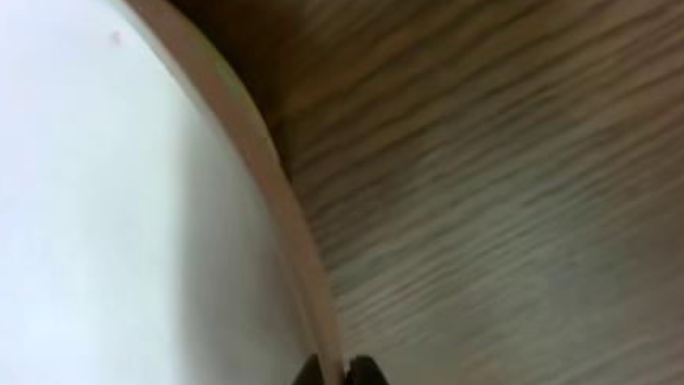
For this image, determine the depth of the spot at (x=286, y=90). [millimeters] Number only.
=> 181
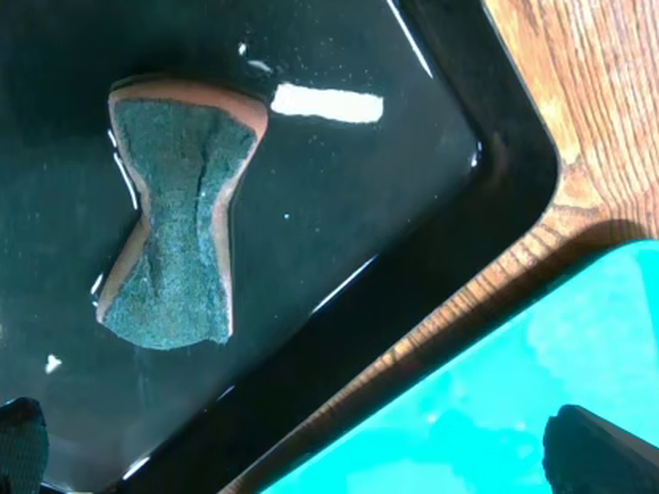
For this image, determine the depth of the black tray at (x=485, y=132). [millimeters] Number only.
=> 221
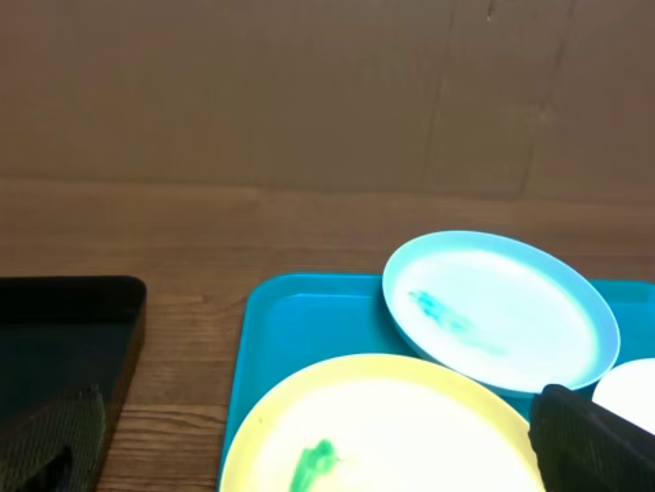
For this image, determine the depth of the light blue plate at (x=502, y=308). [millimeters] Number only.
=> 388
